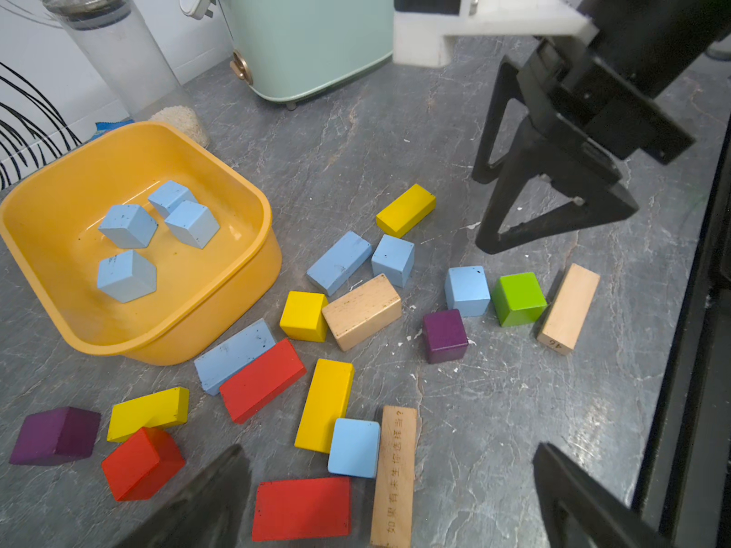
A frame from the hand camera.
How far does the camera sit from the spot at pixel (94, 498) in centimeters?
about 23.1 cm

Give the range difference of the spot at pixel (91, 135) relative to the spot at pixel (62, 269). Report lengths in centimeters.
about 19.7 cm

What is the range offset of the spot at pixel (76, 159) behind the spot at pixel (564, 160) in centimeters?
about 20.4 cm

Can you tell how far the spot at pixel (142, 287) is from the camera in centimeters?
about 30.2 cm

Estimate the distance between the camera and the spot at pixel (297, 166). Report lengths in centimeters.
about 38.8 cm

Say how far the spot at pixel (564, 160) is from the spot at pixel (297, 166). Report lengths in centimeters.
about 32.0 cm

